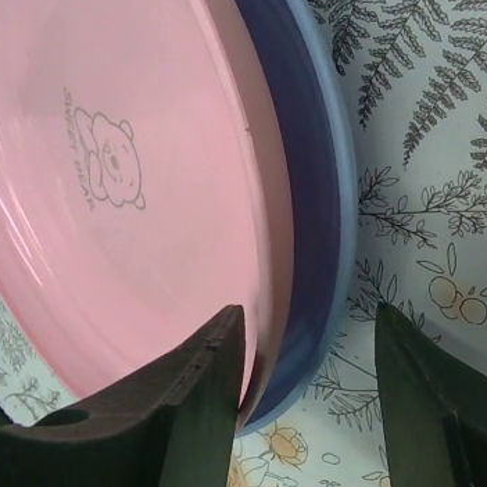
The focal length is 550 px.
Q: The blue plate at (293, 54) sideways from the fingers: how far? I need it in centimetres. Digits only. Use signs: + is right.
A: -0.4
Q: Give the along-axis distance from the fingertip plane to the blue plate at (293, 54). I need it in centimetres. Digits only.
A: 4.7
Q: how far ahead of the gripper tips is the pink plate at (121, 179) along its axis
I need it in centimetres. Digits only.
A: 5.7
